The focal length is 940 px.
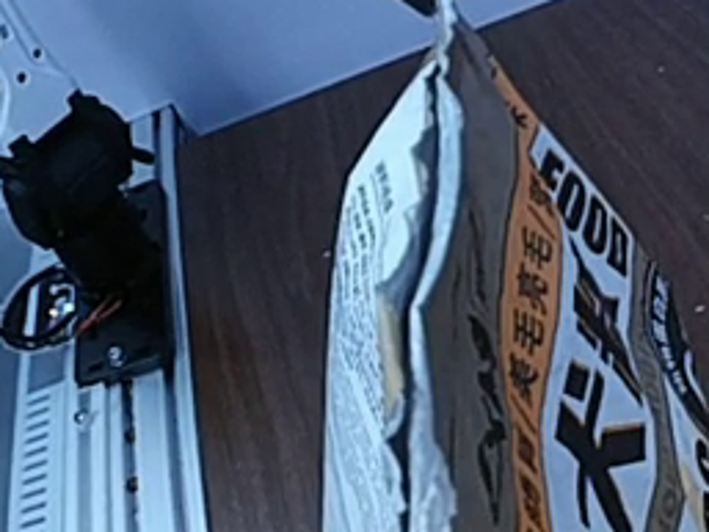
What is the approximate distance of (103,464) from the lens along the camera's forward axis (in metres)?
0.545

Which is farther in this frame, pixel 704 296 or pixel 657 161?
pixel 657 161

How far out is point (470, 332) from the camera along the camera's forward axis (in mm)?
125

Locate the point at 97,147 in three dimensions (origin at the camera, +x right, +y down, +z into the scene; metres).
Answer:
(-0.162, -0.072, 0.572)

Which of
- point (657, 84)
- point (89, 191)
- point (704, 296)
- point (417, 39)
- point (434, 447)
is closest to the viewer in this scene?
point (434, 447)

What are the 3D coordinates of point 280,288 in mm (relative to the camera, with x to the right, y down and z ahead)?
(-48, 15, 613)

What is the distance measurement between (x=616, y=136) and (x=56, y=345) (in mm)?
412

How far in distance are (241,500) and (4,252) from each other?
1.177 feet

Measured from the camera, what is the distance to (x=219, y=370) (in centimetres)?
57.7

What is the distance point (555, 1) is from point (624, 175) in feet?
0.806

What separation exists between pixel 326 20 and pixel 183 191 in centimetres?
19.9

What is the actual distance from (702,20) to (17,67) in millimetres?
499

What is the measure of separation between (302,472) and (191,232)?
249 millimetres

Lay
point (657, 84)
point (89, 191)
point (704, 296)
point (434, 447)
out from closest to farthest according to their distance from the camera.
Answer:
point (434, 447), point (704, 296), point (89, 191), point (657, 84)

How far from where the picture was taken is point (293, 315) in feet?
1.936

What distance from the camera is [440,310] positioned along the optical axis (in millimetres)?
119

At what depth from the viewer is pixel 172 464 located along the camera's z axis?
532mm

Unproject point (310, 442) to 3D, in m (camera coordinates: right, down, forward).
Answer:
(-0.025, 0.098, 0.513)

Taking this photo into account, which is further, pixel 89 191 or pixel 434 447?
pixel 89 191

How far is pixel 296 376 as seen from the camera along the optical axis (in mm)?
552

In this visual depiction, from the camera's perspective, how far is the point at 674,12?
693mm

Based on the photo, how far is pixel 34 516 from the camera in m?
0.530

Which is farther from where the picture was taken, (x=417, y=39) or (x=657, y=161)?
(x=417, y=39)
